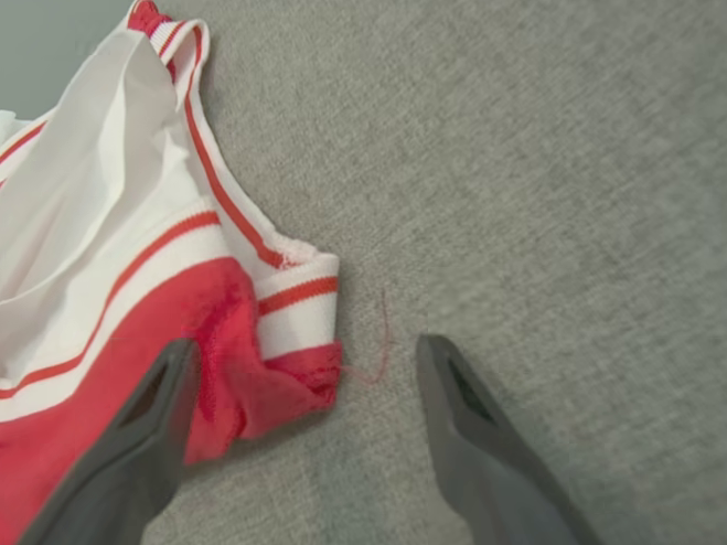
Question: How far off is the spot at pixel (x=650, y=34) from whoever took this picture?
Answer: 10.3 cm.

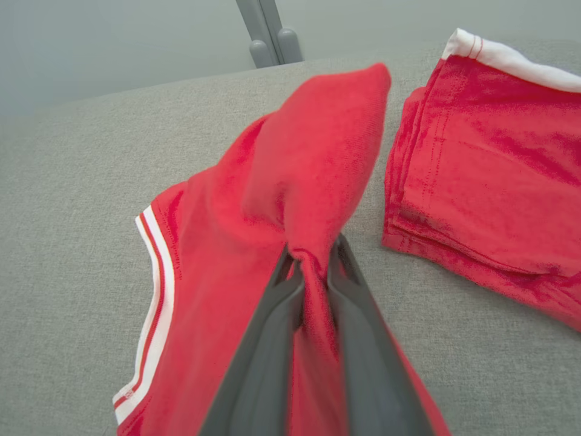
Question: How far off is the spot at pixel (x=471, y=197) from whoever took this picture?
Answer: 17.5 cm.

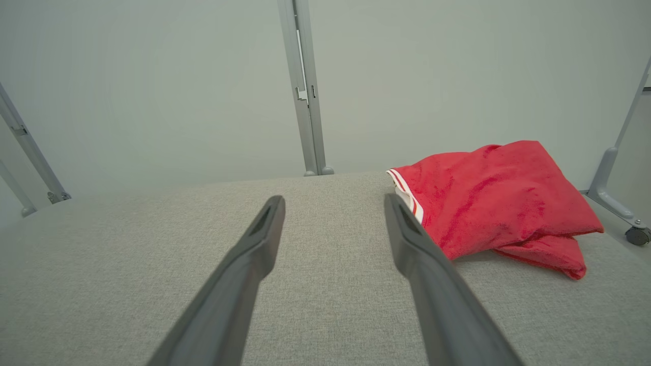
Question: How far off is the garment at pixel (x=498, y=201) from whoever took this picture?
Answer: 26.7 cm.

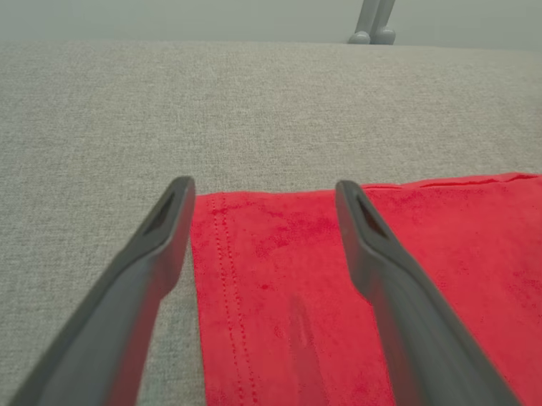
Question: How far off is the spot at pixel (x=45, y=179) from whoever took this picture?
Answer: 17.9 cm.

